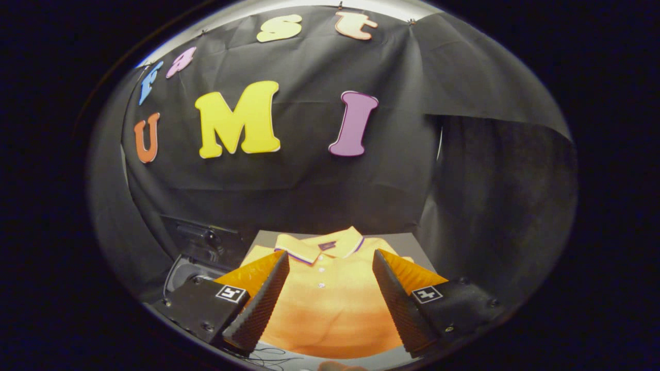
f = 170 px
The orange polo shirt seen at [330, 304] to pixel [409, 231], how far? 60.5 centimeters
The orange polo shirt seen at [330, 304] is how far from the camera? 15.9 centimeters
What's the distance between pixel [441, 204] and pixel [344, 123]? 50.1 centimeters
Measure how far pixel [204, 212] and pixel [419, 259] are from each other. 93.0 centimeters
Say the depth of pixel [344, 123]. 56.1 centimeters
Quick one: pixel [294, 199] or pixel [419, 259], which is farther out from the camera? Pixel [294, 199]
